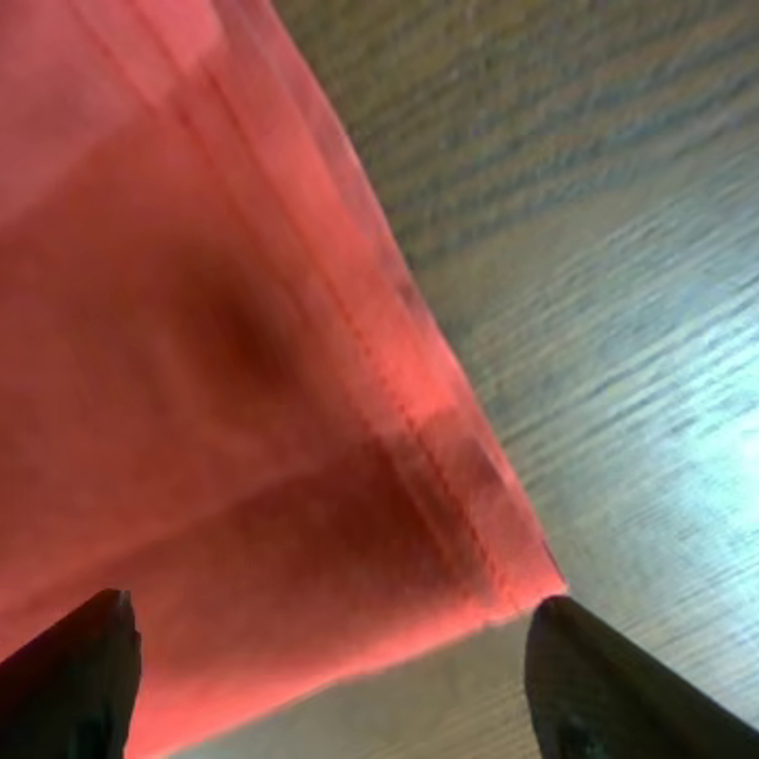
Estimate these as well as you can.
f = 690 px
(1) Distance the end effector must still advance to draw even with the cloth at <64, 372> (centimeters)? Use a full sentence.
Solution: Depth-wise, along the approach, the cloth at <64, 372> lies in front of the fingers by 3.7 cm.
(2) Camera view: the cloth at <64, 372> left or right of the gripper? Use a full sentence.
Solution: Compared with the jaws, the cloth at <64, 372> is off to the left.
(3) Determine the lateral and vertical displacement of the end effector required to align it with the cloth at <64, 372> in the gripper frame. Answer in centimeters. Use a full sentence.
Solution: The alignment correction needed for the cloth at <64, 372> in the end effector's frame is 4.7 cm left and 2.2 cm up.
